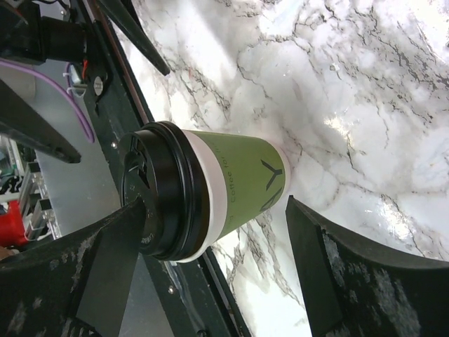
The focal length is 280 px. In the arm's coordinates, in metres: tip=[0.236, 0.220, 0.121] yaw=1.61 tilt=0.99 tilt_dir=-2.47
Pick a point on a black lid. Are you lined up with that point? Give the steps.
Black lid: pixel (163, 173)
Spot straight below the gripper: (215, 206)
Error right in the image ≈ -0.017 m
Error up in the image ≈ 0.019 m
Image right, in the arm's axes = (cos(yaw), sin(yaw)) = (cos(1.61), sin(1.61)) = (-0.039, 0.999)
Image up, in the arm's axes = (-sin(yaw), cos(yaw)) = (-0.999, -0.039)
Move = error right * image right + error up * image up = -0.017 * (-0.039, 0.999) + 0.019 * (-0.999, -0.039) = (-0.018, -0.018) m
Target = tip + move = (0.236, 0.220) + (-0.018, -0.018) = (0.218, 0.202) m
Length of the move = sqrt((-0.018)^2 + (-0.018)^2) = 0.025 m
Lined up (within 0.02 m)? 0.025 >= 0.02, so no
